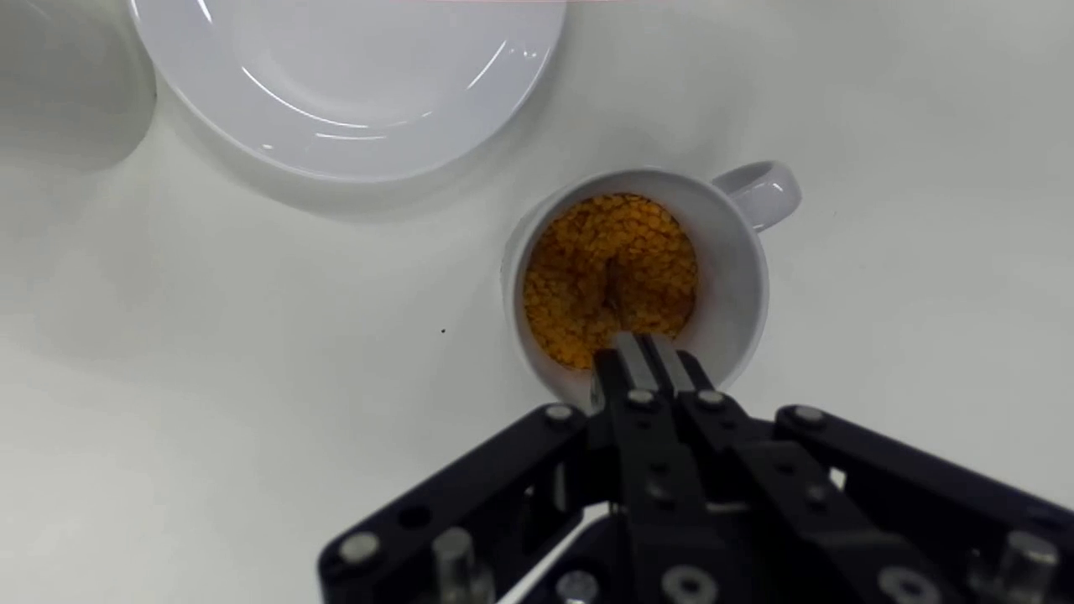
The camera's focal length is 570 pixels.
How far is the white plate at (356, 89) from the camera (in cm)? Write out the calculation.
Physical size: about 15.4 cm
Opposite edges: (176, 91), (529, 91)
Size in pixels = 529 - 176 = 353 px
Depth = focal length * physical size / size in pixels = 570 * 15.4 / 353 = 24.9 cm
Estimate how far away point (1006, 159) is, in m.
0.293
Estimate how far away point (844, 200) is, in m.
0.291
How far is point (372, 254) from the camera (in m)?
0.278
